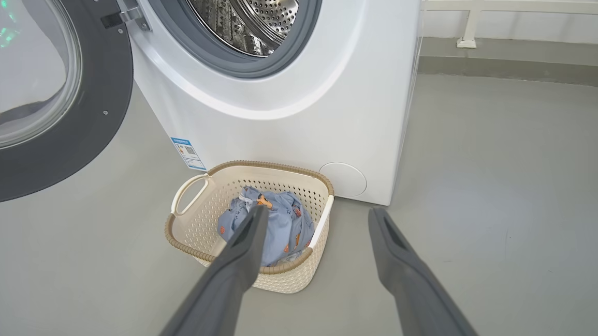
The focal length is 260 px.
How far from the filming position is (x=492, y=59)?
0.88 m

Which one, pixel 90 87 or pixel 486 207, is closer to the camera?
pixel 90 87

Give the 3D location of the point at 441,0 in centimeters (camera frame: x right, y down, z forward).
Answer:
(51.4, -60.5, 89.0)

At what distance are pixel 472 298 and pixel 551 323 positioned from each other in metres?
0.11

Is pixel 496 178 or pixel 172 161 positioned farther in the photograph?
pixel 172 161

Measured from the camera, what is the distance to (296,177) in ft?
1.66

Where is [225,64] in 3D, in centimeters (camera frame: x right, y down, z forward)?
(-13.0, -18.5, 46.4)

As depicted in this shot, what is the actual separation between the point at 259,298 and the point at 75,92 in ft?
1.49

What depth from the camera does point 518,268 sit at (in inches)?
16.34

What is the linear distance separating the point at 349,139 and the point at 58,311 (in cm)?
65.8

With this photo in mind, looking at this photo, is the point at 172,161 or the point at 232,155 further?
the point at 172,161

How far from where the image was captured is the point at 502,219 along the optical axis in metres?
0.49

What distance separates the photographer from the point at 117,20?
17.15 inches

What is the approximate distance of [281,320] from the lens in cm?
42.3

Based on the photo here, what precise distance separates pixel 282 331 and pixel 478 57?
1.07m

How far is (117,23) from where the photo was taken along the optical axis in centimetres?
43.5

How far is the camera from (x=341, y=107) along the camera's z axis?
414 mm

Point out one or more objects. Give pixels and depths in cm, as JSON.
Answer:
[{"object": "clothes", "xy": [284, 229], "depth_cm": 44.3}, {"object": "basket", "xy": [284, 281], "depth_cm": 37.2}]
